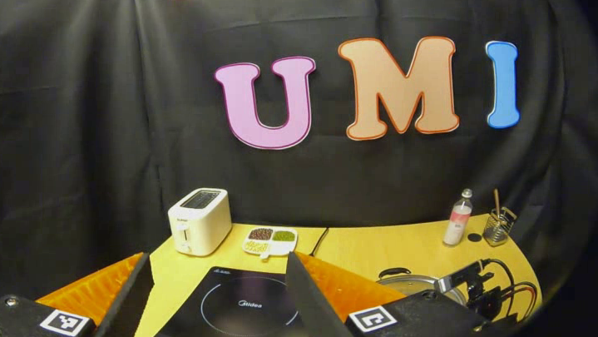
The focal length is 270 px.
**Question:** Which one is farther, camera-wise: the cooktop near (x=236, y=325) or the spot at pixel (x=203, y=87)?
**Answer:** the spot at pixel (x=203, y=87)

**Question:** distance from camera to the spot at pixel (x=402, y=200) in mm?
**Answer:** about 801 millimetres

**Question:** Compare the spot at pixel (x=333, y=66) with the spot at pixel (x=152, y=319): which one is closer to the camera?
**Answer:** the spot at pixel (x=152, y=319)

